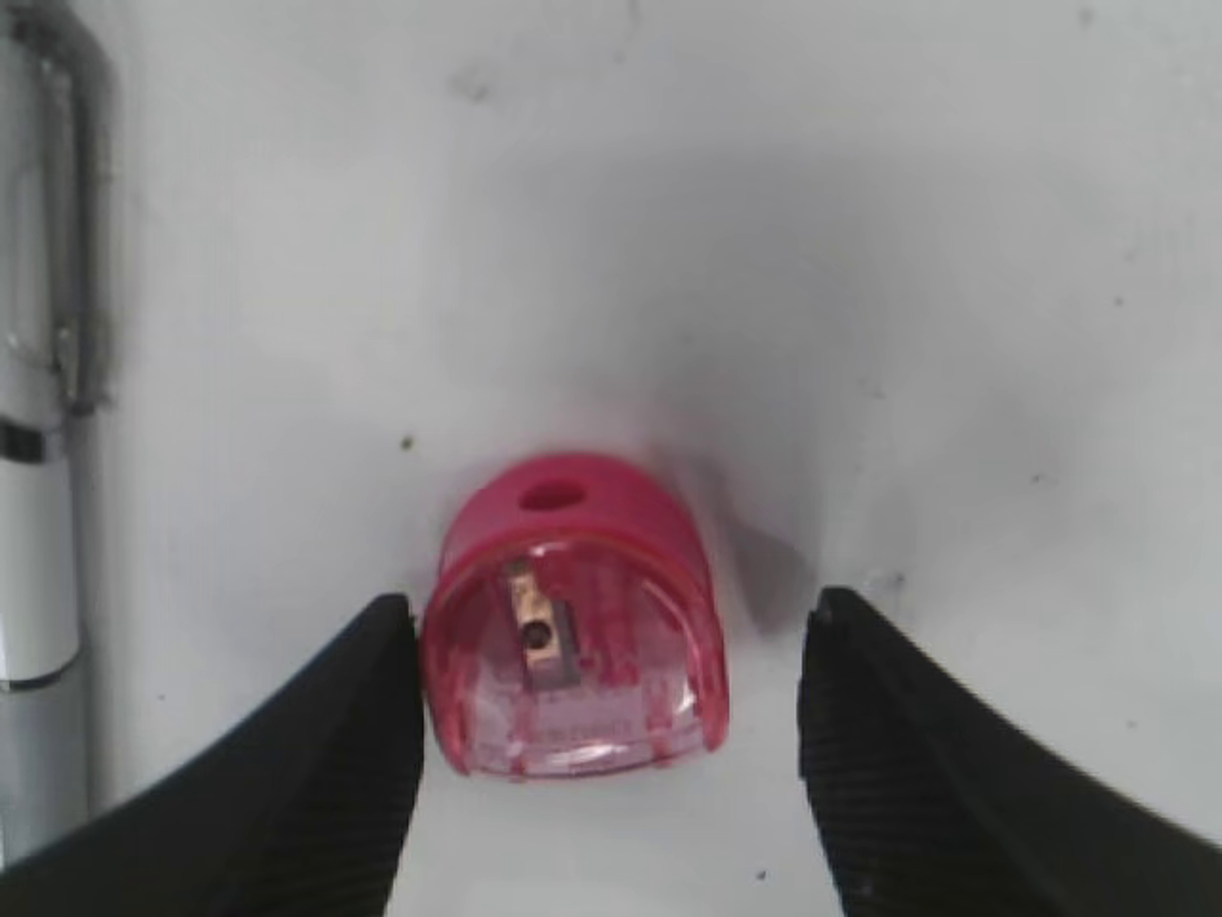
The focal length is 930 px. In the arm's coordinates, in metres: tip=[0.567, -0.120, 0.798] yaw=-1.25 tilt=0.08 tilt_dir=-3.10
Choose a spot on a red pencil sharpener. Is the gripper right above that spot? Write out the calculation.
Red pencil sharpener: at (575, 640)
Spot straight below the gripper: (605, 618)
Error right in the image ≈ -0.003 m
Error up in the image ≈ 0.006 m (as if seen from straight overhead; perspective puts the point's pixel below the landing spot)
Image right, in the arm's axes = (cos(yaw), sin(yaw)) = (cos(-1.25), sin(-1.25)) = (0.315, -0.949)
Image up, in the arm's axes = (-sin(yaw), cos(yaw)) = (0.949, 0.315)
Move = error right × image right + error up × image up = -0.003 × (0.315, -0.949) + 0.006 × (0.949, 0.315) = (0.005, 0.005) m
Goal = tip + move = (0.567, -0.120) + (0.005, 0.005) = (0.572, -0.115) m
Length of the move = √(0.005² + 0.005²) = 0.007 m
Lined up (within 0.02 m)? 0.007 < 0.02, so yes
